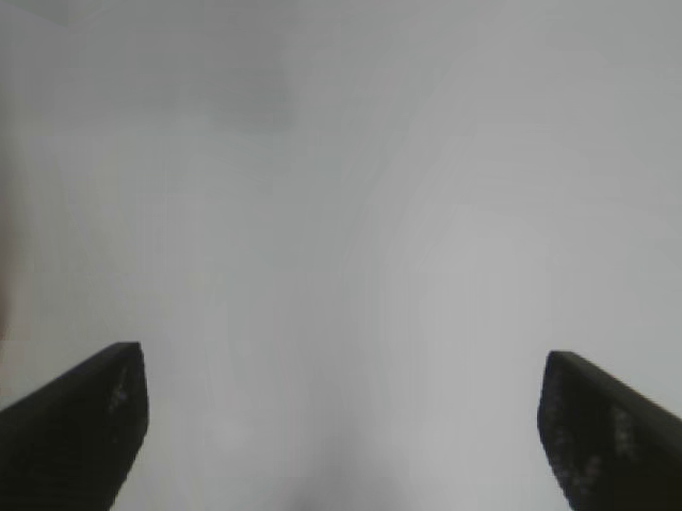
[request] What's the camera's distance to pixel (339, 109)?
(A) 0.269 m (B) 0.074 m (C) 0.141 m
[reply] A
[request] Are the camera and pixel (452, 153) separated by more than 0.1 m?
(A) No (B) Yes
[reply] B
[request] Checking: how far is pixel (574, 283) from my camera right now?
(A) 0.195 m (B) 0.078 m (C) 0.123 m (D) 0.308 m
[reply] D
[request] How far from the camera would you say pixel (279, 320) is?
(A) 0.430 m (B) 0.212 m (C) 0.302 m
[reply] C
[request] What's the depth to pixel (301, 111)?
(A) 0.568 m (B) 2.546 m (C) 1.202 m (D) 0.268 m
[reply] D
